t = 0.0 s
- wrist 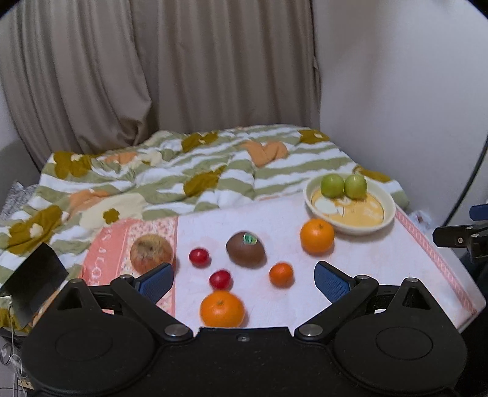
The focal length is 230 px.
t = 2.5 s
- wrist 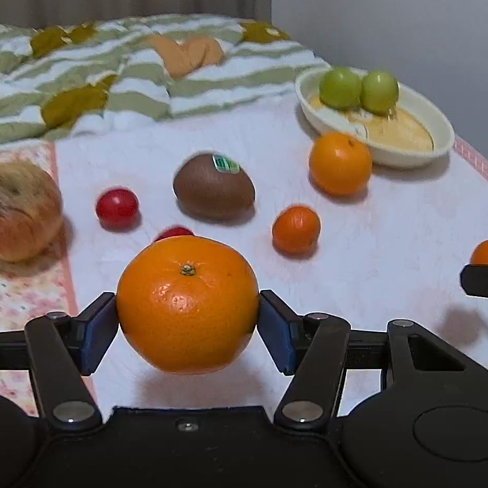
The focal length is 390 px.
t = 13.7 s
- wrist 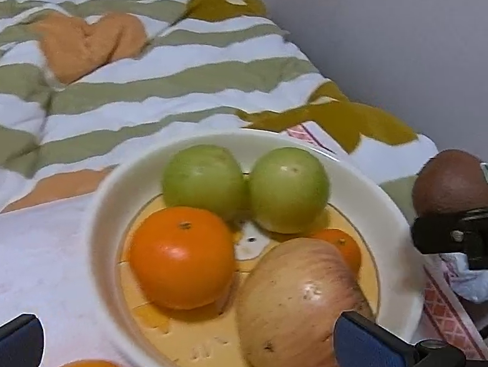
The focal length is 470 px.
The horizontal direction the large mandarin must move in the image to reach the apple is right.
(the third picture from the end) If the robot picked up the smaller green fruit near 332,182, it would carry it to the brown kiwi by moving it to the left in the frame.
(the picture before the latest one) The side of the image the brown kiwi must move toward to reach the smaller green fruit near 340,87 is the right.
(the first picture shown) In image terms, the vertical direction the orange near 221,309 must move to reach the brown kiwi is up.
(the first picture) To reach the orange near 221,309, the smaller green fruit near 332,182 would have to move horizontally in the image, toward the left.
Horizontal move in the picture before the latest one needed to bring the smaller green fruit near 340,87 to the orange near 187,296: left.
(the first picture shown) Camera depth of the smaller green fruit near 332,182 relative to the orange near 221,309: farther.
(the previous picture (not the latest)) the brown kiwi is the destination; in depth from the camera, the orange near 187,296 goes farther
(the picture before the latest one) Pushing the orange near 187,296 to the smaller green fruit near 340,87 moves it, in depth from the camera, farther
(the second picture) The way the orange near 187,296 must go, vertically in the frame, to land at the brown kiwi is up.
